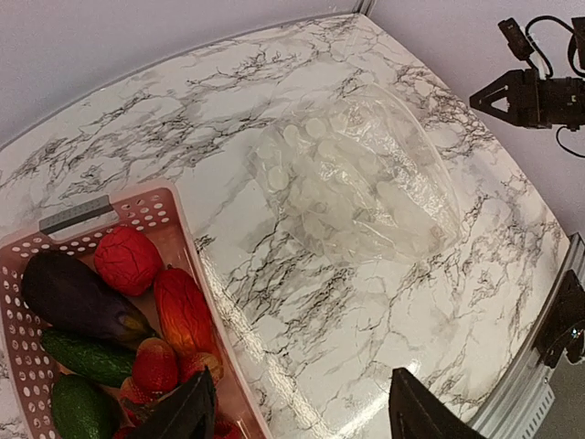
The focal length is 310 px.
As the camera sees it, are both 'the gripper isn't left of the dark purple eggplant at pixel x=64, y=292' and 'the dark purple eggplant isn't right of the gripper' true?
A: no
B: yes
B: yes
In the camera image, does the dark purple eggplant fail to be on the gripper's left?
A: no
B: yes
A: no
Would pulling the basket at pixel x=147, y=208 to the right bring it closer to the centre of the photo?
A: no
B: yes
B: yes
